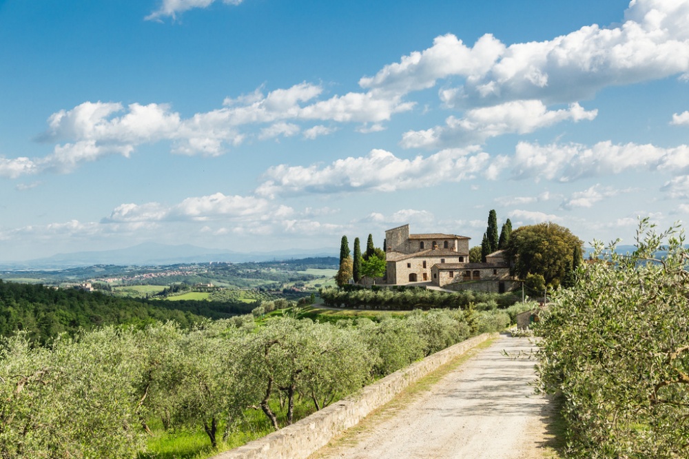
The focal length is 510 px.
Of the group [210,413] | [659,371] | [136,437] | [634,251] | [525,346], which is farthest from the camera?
[525,346]

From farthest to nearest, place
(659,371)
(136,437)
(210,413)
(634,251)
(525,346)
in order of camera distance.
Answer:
(525,346) > (210,413) > (136,437) > (634,251) > (659,371)

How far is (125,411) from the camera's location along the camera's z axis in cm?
1362

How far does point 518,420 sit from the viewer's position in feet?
52.9

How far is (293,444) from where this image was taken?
11867 millimetres

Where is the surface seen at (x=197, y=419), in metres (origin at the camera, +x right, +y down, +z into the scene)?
(-5.44, 7.02, 18.95)

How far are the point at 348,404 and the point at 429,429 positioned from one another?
2446 millimetres

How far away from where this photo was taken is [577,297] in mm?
7992

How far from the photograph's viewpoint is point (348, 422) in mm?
15078

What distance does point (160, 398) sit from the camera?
19.6 meters

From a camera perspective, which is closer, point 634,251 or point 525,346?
point 634,251

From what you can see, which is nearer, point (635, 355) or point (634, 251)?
point (635, 355)

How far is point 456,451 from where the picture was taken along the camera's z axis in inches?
497

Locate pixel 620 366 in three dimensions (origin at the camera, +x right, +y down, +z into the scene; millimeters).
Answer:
(3662, 1815, 6801)

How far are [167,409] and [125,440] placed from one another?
256 inches

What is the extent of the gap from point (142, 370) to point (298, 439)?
10253mm

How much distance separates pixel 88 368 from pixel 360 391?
832cm

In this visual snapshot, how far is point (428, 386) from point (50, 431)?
48.5 feet

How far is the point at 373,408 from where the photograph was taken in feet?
56.5

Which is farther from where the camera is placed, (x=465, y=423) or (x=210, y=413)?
(x=210, y=413)

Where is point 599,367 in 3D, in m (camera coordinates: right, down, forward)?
(3.49, 1.89, 7.02)

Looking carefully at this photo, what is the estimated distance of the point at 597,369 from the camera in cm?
702

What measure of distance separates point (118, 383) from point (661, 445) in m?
12.9
